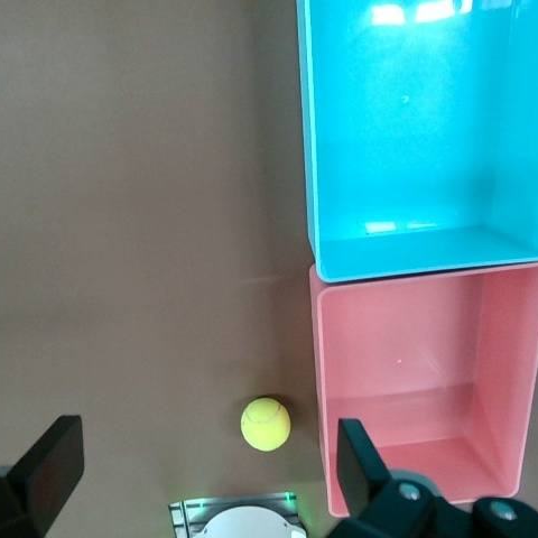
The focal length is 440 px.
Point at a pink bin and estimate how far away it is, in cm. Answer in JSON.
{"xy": [420, 382], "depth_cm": 58.9}
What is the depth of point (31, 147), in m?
0.469
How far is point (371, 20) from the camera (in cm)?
43.6
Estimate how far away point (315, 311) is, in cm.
48.3
